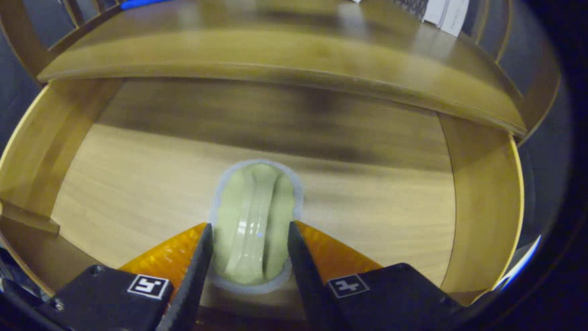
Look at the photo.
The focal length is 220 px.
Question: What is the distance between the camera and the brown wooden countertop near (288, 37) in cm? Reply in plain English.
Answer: About 12.3 cm from the camera.

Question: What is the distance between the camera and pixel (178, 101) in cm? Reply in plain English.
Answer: About 22.9 cm from the camera.

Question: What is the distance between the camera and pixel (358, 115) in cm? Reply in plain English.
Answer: About 24.4 cm from the camera.

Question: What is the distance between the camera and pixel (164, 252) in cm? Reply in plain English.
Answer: About 9.2 cm from the camera.

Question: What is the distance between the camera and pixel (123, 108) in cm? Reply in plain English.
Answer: About 21.3 cm from the camera.

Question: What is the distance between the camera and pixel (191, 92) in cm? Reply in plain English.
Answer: About 23.7 cm from the camera.

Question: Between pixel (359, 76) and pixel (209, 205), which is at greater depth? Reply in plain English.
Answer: Pixel (209, 205) lies farther out.

